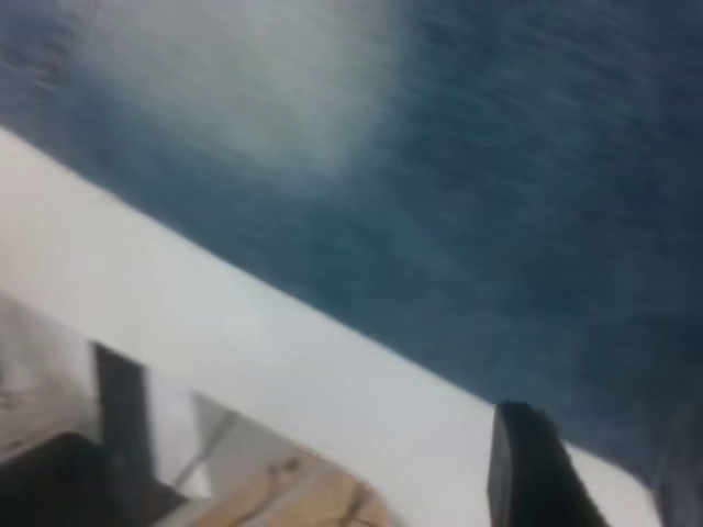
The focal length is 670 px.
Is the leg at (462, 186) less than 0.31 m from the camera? yes
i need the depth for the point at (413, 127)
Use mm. The camera is 160 mm from the point at (413, 127).
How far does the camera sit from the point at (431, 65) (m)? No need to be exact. About 0.15 m from the camera.
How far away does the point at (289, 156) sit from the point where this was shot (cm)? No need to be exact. Looks like 19 cm.
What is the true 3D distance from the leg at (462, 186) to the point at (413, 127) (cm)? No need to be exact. Estimated: 2 cm.
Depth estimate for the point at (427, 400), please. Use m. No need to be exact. The depth is 0.19 m.
